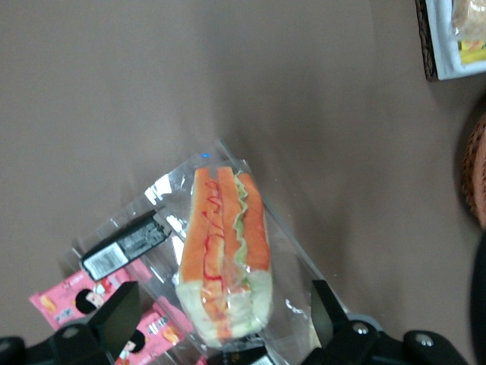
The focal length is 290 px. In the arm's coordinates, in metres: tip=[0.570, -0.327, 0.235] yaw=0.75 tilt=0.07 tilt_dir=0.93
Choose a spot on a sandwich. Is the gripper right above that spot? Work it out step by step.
Sandwich: at (224, 255)
Spot straight below the gripper: (227, 283)
Gap right in the picture ≈ -0.001 m
Gap up in the picture ≈ 0.015 m
Picture right, in the arm's axes = (cos(yaw), sin(yaw)) = (cos(0.75), sin(0.75)) = (0.732, 0.682)
Picture up, in the arm's axes = (-sin(yaw), cos(yaw)) = (-0.682, 0.732)
Move = gap right · picture right + gap up · picture up = -0.001 · (0.732, 0.682) + 0.015 · (-0.682, 0.732) = (-0.011, 0.010) m
New position = tip + move = (0.570, -0.327) + (-0.011, 0.010) = (0.559, -0.317) m
Distance to move = √((-0.011)² + 0.010²) = 0.015 m
Lined up (within 0.02 m)? 0.015 < 0.02, so yes
